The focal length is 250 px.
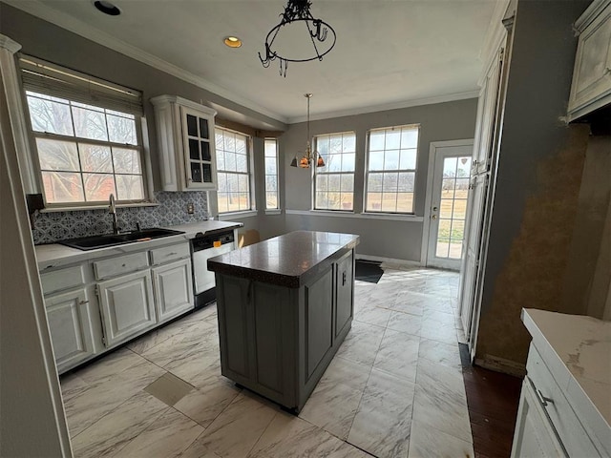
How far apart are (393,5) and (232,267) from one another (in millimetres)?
2295

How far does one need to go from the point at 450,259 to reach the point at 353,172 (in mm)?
2231

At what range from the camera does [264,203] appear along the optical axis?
17.1 feet

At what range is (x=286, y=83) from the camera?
3.34 metres

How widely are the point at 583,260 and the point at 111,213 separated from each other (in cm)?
383

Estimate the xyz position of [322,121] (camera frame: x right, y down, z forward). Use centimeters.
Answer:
(32, -204, 478)

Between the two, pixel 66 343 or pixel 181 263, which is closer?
pixel 66 343

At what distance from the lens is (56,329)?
5.74 ft

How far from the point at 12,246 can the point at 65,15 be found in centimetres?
278

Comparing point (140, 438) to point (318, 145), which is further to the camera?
point (318, 145)

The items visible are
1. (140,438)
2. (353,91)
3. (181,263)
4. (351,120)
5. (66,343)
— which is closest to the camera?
(140,438)

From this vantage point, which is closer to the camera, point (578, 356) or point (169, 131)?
point (578, 356)

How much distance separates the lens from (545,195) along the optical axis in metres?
1.67

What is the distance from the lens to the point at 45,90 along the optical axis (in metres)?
2.06

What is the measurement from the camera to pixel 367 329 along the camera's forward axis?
8.30 feet

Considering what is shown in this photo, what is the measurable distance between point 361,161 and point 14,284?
4618mm

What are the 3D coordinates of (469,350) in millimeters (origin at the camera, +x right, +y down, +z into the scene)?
(1417, 1053, 2180)

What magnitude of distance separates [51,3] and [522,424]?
12.6ft

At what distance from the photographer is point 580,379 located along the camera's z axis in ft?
2.33

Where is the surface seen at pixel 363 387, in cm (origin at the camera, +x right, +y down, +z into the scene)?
(42, 114, 181)

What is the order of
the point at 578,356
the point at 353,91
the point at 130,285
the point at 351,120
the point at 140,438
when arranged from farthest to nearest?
the point at 351,120 → the point at 353,91 → the point at 130,285 → the point at 140,438 → the point at 578,356

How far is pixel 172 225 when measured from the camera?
10.1 ft

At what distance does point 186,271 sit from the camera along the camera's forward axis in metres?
2.65
